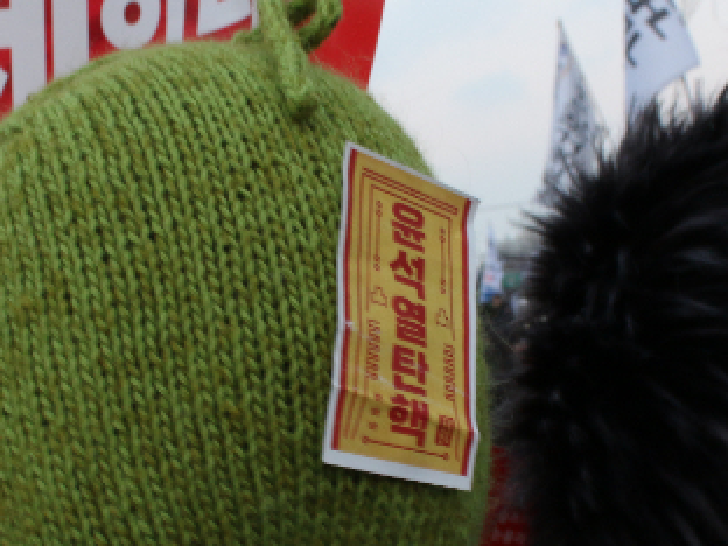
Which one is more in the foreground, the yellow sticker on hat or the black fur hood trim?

yellow sticker on hat

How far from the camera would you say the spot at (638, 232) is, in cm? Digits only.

56.2

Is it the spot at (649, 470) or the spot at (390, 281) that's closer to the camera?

spot at (390, 281)

